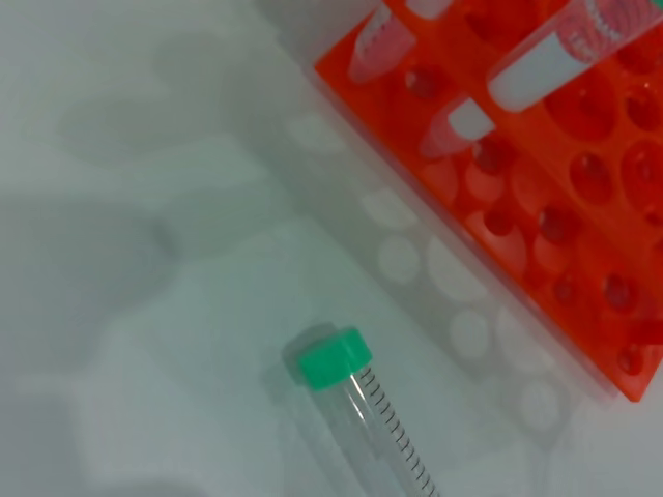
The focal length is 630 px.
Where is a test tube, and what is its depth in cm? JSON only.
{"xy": [378, 449], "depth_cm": 19.1}
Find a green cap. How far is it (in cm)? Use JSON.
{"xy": [342, 354], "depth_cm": 18.2}
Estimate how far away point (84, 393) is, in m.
0.171
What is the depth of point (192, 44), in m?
0.207
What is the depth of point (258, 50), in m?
0.216
